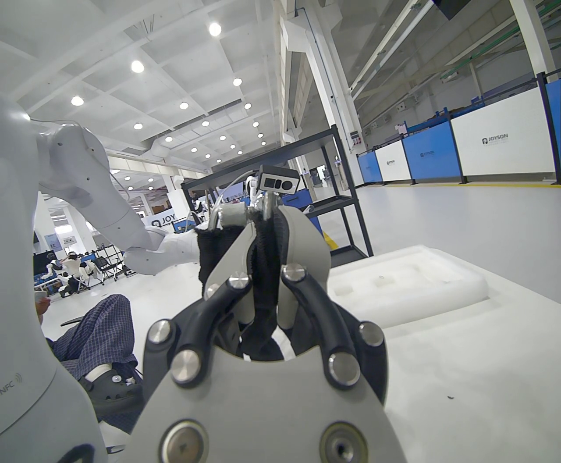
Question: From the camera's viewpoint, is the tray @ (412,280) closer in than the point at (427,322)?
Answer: No.

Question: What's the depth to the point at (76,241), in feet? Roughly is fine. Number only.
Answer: 18

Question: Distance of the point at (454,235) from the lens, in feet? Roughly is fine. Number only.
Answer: 6

